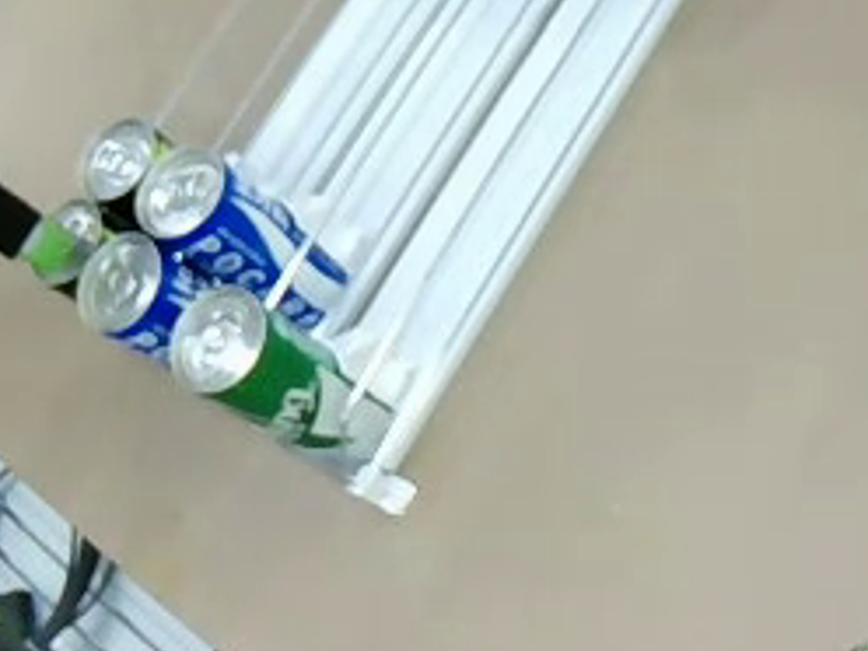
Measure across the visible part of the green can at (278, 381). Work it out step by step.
True span ≈ 4.8 cm
Endpoints: (256, 422), (306, 334)
Span in the image = sqrt((306 - 256)^2 + (422 - 334)^2) = 101 px
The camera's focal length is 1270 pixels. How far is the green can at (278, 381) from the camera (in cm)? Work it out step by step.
Distance from the camera = focal length * true span / span in the image = 1270 * 4.8 / 101 = 60.4 cm
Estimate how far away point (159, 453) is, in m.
0.737
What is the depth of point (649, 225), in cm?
67.2
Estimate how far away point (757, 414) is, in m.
0.611
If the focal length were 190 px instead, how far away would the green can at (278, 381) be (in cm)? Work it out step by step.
Distance from the camera = focal length * true span / span in the image = 190 * 4.8 / 101 = 9.0 cm
